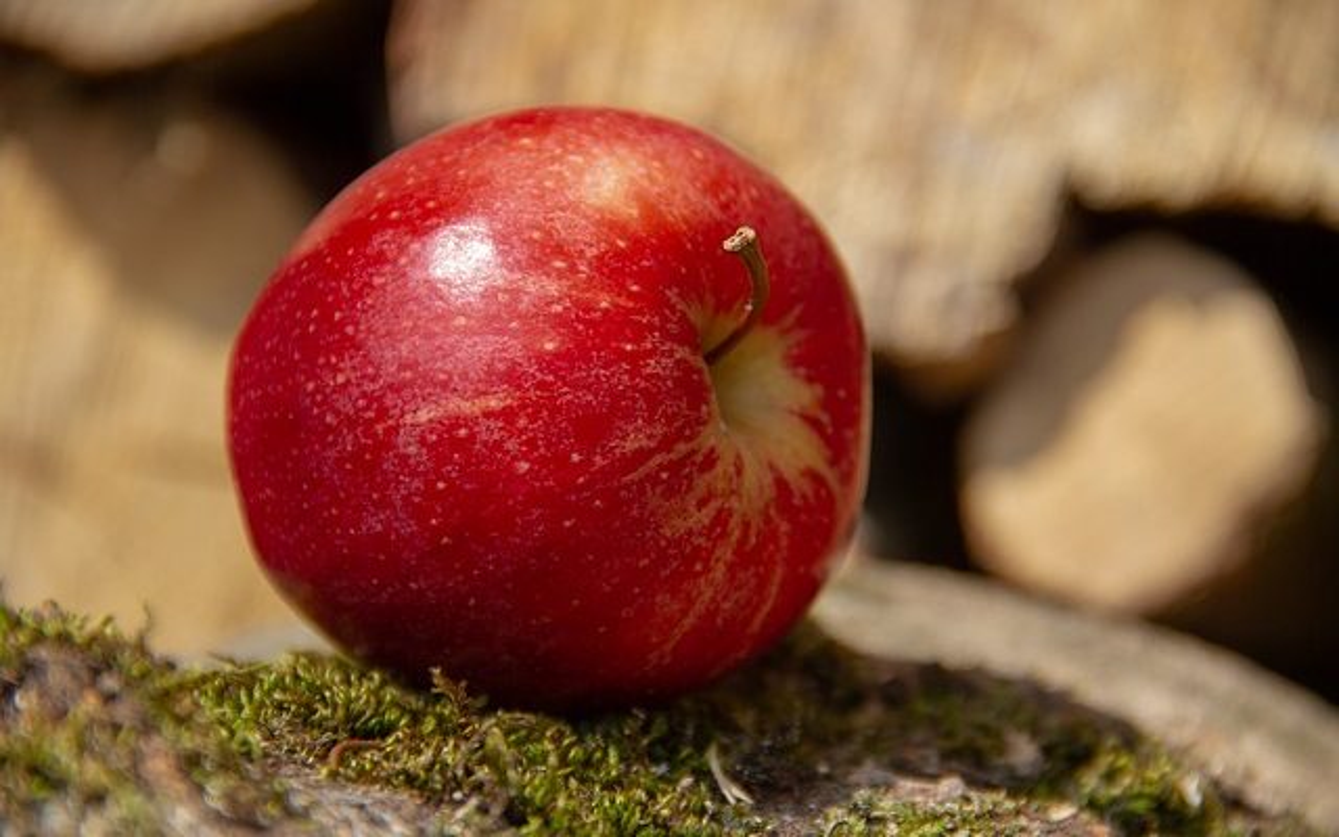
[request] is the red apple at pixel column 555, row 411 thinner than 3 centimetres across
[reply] no
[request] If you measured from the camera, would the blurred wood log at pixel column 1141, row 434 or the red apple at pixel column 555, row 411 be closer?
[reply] red apple
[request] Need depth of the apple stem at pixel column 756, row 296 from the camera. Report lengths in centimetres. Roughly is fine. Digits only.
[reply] 31
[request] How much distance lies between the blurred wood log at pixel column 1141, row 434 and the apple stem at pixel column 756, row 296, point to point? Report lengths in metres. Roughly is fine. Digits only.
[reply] 0.18
